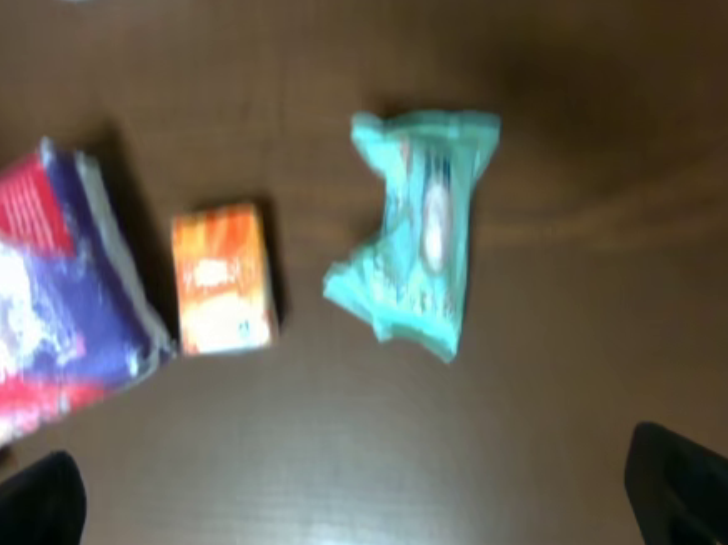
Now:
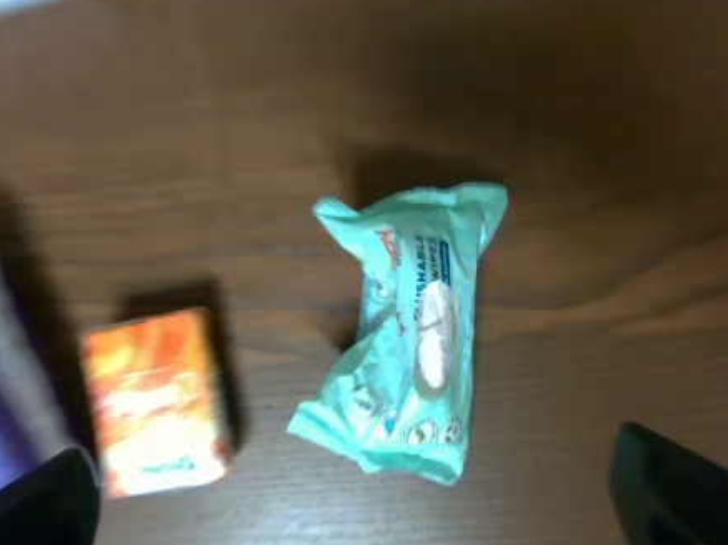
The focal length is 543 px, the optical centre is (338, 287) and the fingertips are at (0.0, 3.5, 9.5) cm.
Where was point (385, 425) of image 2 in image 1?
[396, 296]
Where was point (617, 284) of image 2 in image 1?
[583, 206]
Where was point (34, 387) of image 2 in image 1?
[129, 268]
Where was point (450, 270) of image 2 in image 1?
[450, 183]
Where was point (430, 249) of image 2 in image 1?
[436, 163]
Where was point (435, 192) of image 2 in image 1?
[443, 115]
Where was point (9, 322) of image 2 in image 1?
[112, 220]
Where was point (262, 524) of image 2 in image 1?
[300, 385]
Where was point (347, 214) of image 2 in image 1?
[374, 134]
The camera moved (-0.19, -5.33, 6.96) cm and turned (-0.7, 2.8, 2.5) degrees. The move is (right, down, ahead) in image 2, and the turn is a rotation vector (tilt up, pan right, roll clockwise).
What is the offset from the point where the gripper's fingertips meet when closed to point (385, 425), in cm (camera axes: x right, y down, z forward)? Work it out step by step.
Match in image 1: (396, 296)
Lens distortion: small
Without the rotation = (396, 296) rotated by (0.7, -2.8, -2.5) degrees = (369, 287)
Disparity in y = 287 - 425 = -138 px
Pixels from centre = 287 - 287 = 0 px
Depth = (focal length * move down - pixels from centre * move ahead) / disparity = (543 * (-5.33) - 0 * 6.96) / (-138) = (-2894.19 - 0) / (-138) = -2894.19 / (-138) = 21.0 cm
Right of the camera = (x - centre x) * depth / focal length = (385 - 338) * 21.0 / 543 = 1.8 cm
Down from the camera = (y - centre y) * depth / focal length = (425 - 287) * 21.0 / 543 = 5.3 cm
Offset = (right, down, depth) - fingertips = (1.8, 5.3, 21.0) - (0.0, 3.5, 9.5) = (1.8, 1.8, 11.5) cm
Between the fingers? no
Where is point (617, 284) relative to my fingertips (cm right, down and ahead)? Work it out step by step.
Match in image 1: (583, 206)
Lens distortion: small
Without the rotation = (583, 206) rotated by (0.7, -2.8, -2.5) degrees = (548, 191)
Disparity in y = 191 - 284 = -93 px
Pixels from centre = 191 - 287 = -96 px
Depth = (focal length * move down - pixels from centre * move ahead) / disparity = (543 * (-5.33) - (-96) * 6.96) / (-93) = (-2894.19 - (-668.16)) / (-93) = -2226.03 / (-93) = 23.9 cm
Right of the camera = (x - centre x) * depth / focal length = (617 - 338) * 23.9 / 543 = 12.3 cm
Down from the camera = (y - centre y) * depth / focal length = (284 - 287) * 23.9 / 543 = -0.1 cm
Offset = (right, down, depth) - fingertips = (12.3, -0.1, 23.9) - (0.0, 3.5, 9.5) = (12.3, -3.6, 14.4) cm
Between the fingers? no
